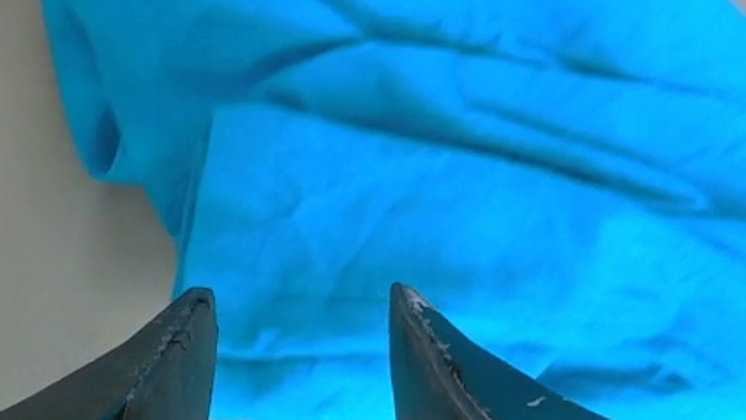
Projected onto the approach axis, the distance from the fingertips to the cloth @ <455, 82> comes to 8.4 centimeters.
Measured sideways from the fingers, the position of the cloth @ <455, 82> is 4.7 centimeters to the right.
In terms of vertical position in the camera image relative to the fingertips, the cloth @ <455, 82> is further up.
